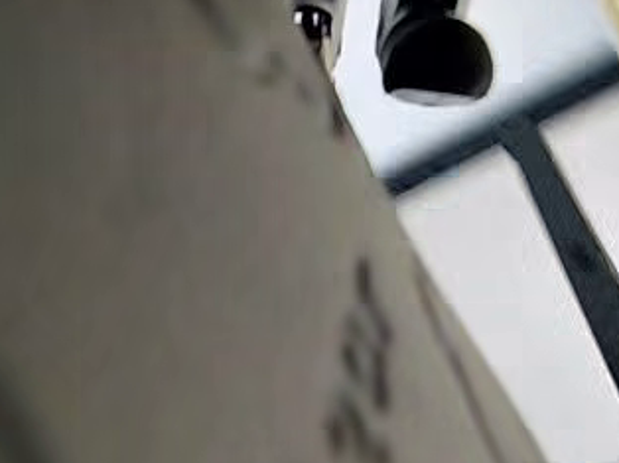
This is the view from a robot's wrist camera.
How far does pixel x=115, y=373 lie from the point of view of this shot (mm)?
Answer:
67 millimeters.
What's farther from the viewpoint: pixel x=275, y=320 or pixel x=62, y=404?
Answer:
Pixel x=275, y=320.
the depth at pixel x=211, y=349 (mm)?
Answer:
78 millimeters.
